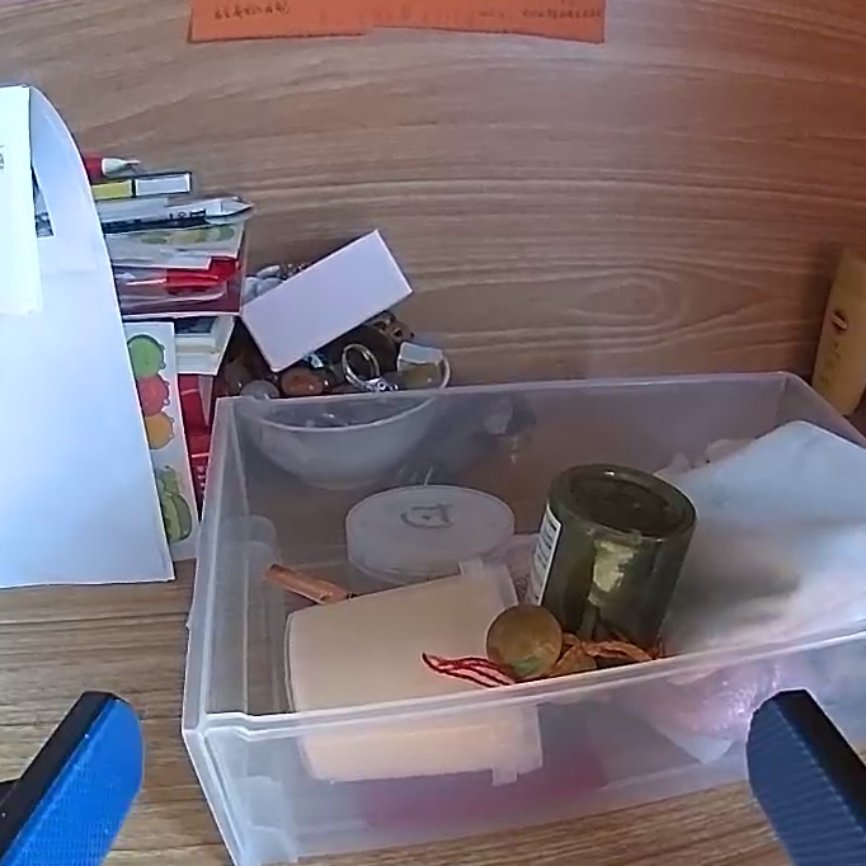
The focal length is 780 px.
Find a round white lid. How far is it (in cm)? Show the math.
Pixel: (431, 527)
Opposite edges: (345, 538), (514, 530)
Apparent size = sqrt((514 - 345)^2 + (538 - 530)^2) = 169 px
Real size: about 6.3 cm
Distance = focal length * real size / apparent size = 780 * 6.3 / 169 = 29.1 cm
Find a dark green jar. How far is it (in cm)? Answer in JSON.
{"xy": [615, 552], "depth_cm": 19.3}
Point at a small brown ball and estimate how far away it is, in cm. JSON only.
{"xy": [526, 638], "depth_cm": 18.9}
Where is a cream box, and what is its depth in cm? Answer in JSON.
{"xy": [409, 667], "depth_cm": 20.6}
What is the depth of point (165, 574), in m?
0.323
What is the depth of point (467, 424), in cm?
32.2
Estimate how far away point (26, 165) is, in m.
0.181
